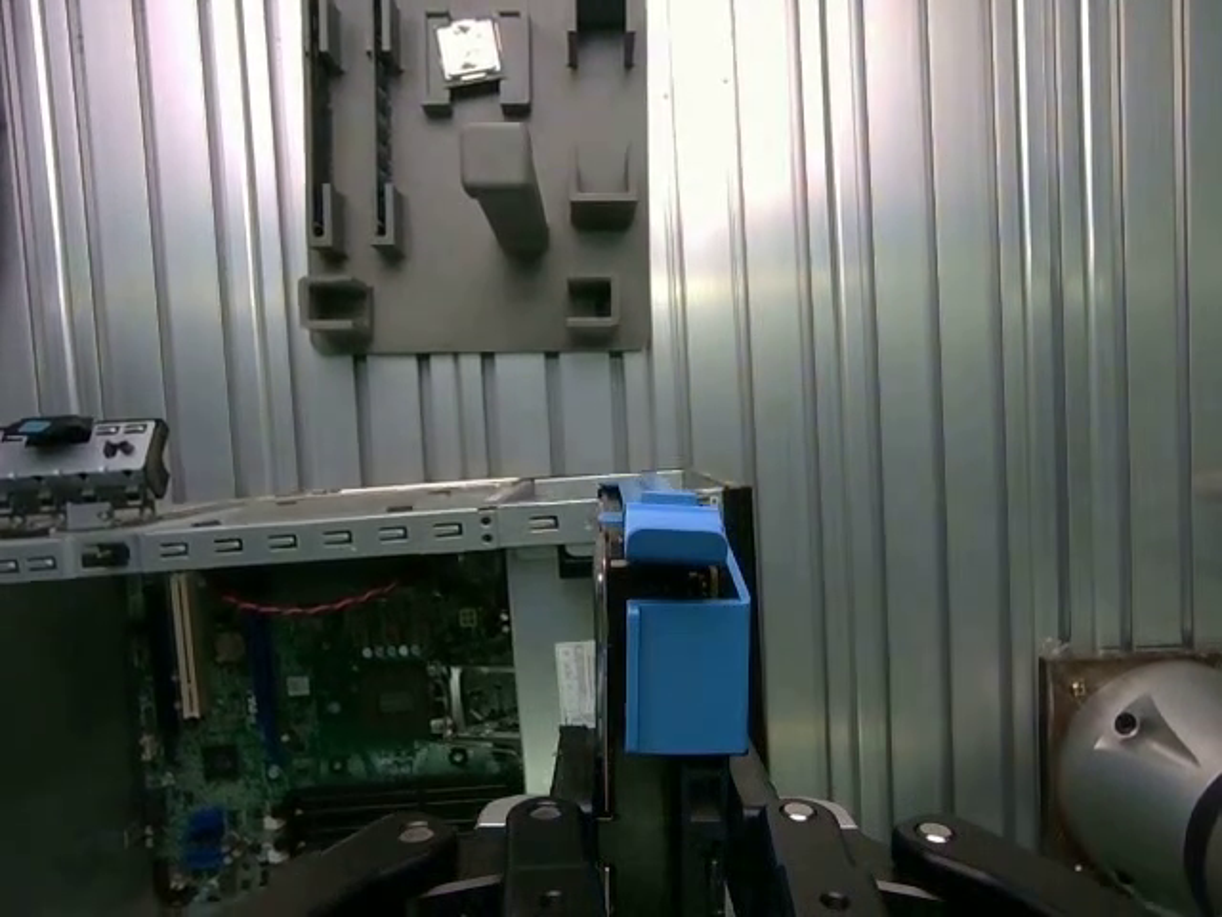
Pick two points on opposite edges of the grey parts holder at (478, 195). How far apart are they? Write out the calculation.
True span ≈ 19.9 cm
Edge pixels: (308, 176), (646, 176)
Span in pixels = 646 - 308 = 338 px
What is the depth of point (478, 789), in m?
0.459
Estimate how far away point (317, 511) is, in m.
0.338
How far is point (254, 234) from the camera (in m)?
0.464
